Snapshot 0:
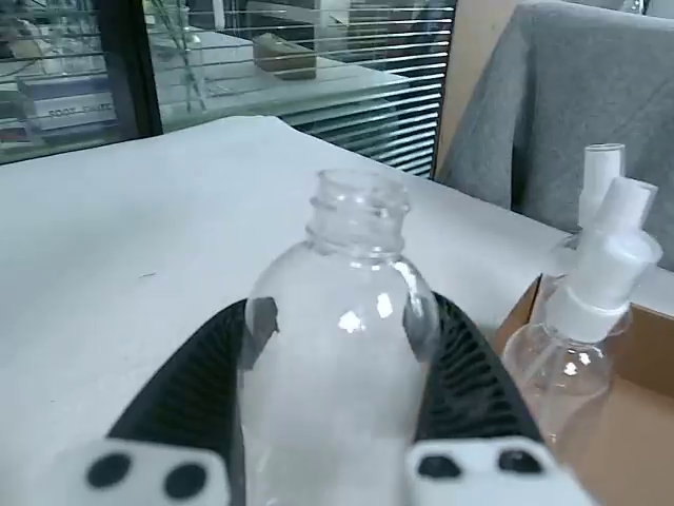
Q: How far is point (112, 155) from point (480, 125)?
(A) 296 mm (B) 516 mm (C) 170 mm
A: (B)
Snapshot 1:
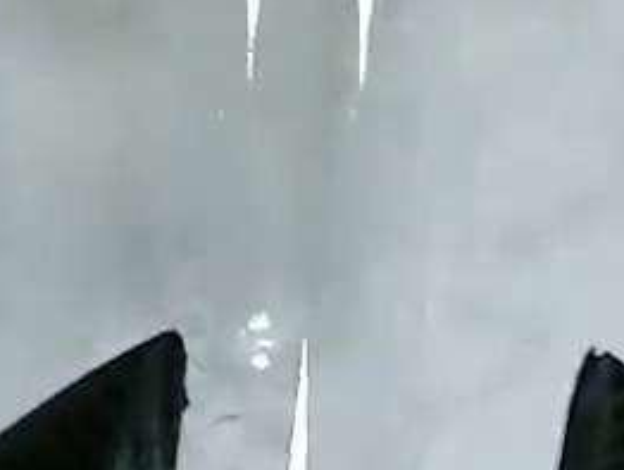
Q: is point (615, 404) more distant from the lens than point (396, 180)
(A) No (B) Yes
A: (A)
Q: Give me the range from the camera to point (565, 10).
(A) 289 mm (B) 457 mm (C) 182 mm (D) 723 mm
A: (C)
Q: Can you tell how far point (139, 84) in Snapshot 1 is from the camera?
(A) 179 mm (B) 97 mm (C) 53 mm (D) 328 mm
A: (A)
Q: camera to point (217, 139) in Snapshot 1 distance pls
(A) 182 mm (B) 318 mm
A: (A)
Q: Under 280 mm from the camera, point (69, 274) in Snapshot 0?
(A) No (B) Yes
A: (A)
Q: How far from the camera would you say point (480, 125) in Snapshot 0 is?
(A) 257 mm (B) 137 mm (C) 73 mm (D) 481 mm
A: (D)
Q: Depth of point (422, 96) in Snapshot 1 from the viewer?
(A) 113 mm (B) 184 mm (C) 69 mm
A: (B)
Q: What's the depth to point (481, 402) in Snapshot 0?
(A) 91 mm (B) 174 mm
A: (A)
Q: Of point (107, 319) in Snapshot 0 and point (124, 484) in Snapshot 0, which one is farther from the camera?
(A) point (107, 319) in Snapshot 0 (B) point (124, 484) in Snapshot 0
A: (A)
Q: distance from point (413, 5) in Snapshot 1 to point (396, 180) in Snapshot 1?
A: 29 mm
